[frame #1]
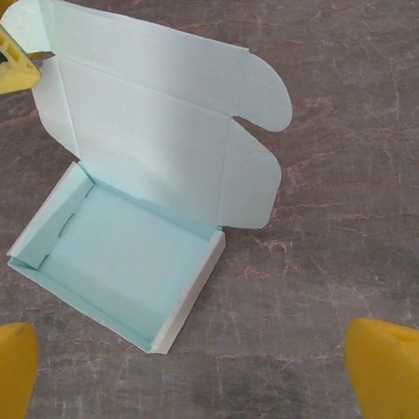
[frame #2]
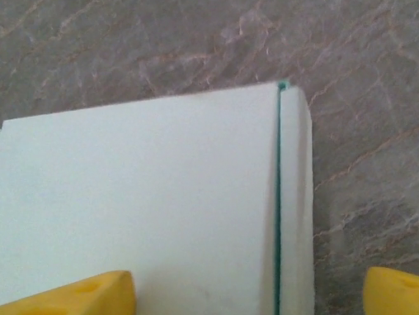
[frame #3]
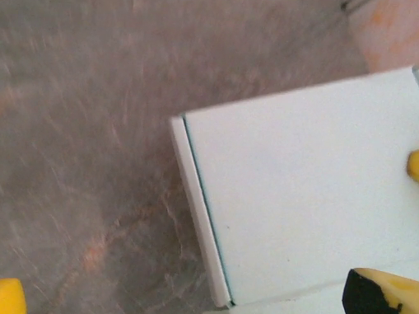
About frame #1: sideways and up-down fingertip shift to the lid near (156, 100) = 2.0 cm to the left, then 2.9 cm up
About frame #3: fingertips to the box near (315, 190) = 10.7 cm
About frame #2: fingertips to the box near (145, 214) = 3.5 cm to the left, then 0.9 cm up, then 2.1 cm forward
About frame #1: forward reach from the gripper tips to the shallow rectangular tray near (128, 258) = 20.2 cm
